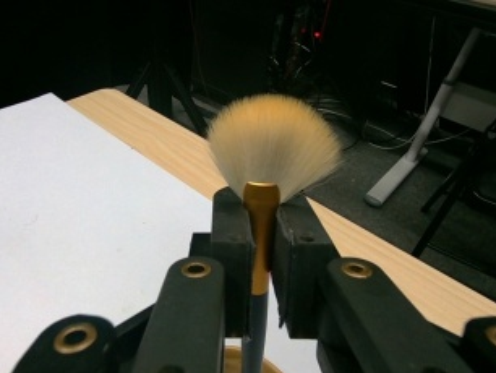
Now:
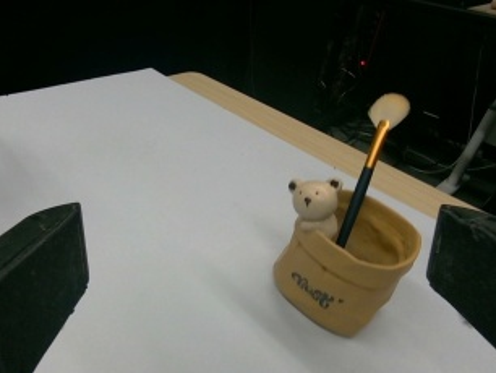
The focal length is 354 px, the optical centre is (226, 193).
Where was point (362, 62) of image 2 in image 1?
[316, 34]
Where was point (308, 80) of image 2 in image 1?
[259, 59]
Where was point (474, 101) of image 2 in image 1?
[429, 72]
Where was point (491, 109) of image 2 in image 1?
[445, 83]
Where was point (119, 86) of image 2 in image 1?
[2, 125]
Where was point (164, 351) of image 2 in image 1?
out of view
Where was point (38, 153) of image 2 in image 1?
out of view
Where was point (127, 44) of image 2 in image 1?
[47, 39]
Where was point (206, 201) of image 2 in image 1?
[83, 309]
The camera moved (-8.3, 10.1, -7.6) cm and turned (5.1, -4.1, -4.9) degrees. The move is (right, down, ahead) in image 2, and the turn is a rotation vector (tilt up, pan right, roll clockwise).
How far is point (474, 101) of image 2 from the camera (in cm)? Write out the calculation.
Same point in image 1: (429, 72)
Lens distortion: small
Corrected for the turn = (429, 72) rotated by (-5.1, 4.1, 4.9) degrees = (467, 121)
Parallax in y = 121 − 101 = 20 px
Pixels from centre = 121 − 193 = -72 px
Depth = (focal length × move down − pixels from centre × move ahead) / parallax = (354 × 10.1 − (-72) × (-7.6)) / 20 = (3575.4 − 547.2) / 20 = 3028.2 / 20 = 151.4 cm
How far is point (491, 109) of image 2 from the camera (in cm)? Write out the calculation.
Same point in image 1: (445, 83)
Lens distortion: small
Corrected for the turn = (445, 83) rotated by (-5.1, 4.1, 4.9) degrees = (484, 133)
Parallax in y = 133 − 109 = 24 px
Pixels from centre = 133 − 193 = -60 px
Depth = (focal length × move down − pixels from centre × move ahead) / parallax = (354 × 10.1 − (-60) × (-7.6)) / 24 = (3575.4 − 456) / 24 = 3119.4 / 24 = 130.0 cm
